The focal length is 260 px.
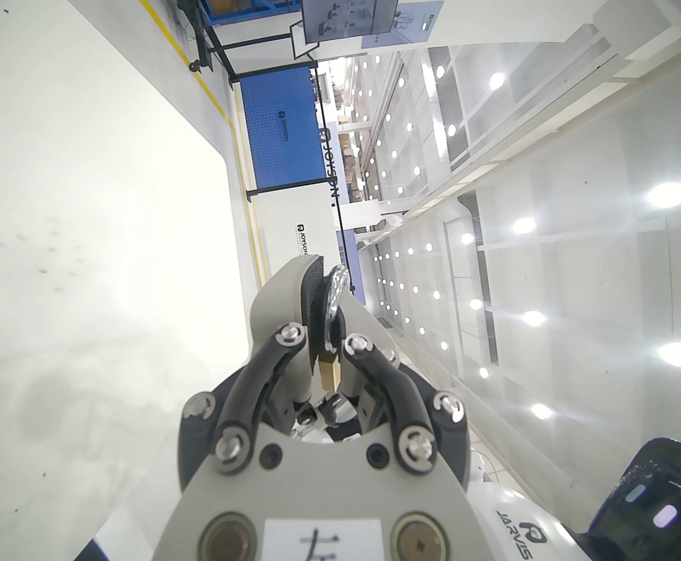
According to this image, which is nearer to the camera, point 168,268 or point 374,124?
point 168,268

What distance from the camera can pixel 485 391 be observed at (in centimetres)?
525.9

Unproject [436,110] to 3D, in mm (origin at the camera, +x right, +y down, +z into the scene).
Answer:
(2146, -3475, 5059)

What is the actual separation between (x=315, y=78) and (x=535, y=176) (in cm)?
357.1

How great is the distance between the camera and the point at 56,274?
23.5cm

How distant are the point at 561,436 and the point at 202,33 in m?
6.838

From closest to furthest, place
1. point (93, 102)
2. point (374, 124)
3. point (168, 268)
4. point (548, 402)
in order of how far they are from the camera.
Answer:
point (93, 102), point (168, 268), point (548, 402), point (374, 124)

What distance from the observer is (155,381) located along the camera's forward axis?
0.363m

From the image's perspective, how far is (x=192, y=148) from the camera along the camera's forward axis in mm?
545

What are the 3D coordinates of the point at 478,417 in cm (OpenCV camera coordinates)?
(317.4, 298.6, 535.4)

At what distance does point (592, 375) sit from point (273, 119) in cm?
551.6

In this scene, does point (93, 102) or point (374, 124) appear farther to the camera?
point (374, 124)

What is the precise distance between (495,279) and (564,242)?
137.4 cm

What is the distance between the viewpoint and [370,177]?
7559mm

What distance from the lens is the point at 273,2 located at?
2.256 metres

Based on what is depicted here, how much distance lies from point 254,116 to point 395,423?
3.831 metres

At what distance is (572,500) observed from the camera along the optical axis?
3.484m

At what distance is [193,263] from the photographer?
50.7cm

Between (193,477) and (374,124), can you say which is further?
(374,124)

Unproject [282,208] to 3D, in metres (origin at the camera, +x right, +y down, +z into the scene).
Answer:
(-0.618, -0.902, 3.183)

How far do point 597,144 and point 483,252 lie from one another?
95.45 inches

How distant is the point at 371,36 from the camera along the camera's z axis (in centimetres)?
284.1

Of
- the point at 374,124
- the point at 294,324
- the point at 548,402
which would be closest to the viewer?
the point at 294,324
